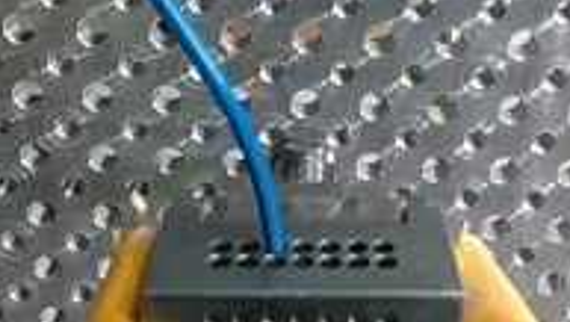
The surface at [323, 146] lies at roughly 0.264 meters from the camera.
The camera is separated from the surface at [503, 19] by 0.245 meters.
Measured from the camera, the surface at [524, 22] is 0.245 meters away.
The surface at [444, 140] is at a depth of 0.263 meters.
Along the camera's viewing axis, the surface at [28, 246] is 0.283 meters out.
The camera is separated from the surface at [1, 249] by 0.284 meters.
